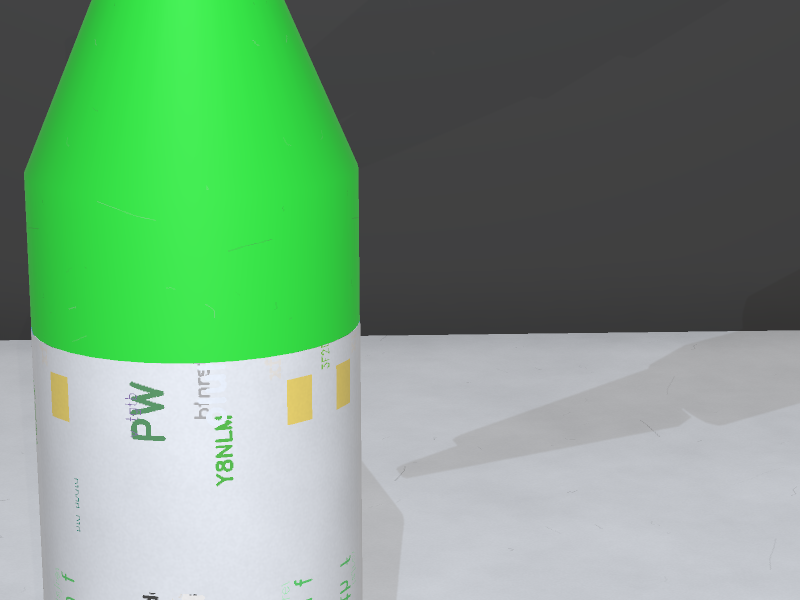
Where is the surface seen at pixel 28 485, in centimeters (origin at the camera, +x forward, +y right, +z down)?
(82.4, -15.1, 7.5)

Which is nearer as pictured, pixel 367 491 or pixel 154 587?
pixel 154 587

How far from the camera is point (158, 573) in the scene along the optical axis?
0.45m

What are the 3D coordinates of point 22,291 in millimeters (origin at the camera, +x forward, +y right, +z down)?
(1046, -195, -4)

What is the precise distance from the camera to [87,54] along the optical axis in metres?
0.44

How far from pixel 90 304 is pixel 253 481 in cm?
5.3

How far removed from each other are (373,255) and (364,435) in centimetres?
18.0

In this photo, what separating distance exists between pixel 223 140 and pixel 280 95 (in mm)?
18

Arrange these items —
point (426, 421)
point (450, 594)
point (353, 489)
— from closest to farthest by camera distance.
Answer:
1. point (353, 489)
2. point (450, 594)
3. point (426, 421)

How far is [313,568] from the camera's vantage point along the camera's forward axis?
1.505 ft

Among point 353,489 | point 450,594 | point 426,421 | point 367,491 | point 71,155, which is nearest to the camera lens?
point 71,155

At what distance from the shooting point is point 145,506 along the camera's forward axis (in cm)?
44.4

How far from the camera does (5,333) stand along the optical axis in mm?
1051

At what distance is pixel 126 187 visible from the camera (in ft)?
1.41

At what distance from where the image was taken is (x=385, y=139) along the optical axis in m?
1.03

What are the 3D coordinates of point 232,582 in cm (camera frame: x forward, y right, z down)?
(44.8, -3.7, 6.2)

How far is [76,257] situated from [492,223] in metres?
0.62

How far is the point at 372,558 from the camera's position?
0.74 m

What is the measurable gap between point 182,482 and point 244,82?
8.8 cm

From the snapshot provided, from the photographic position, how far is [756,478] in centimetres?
82.9

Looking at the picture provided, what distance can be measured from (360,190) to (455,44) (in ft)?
0.29

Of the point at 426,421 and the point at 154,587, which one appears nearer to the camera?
the point at 154,587
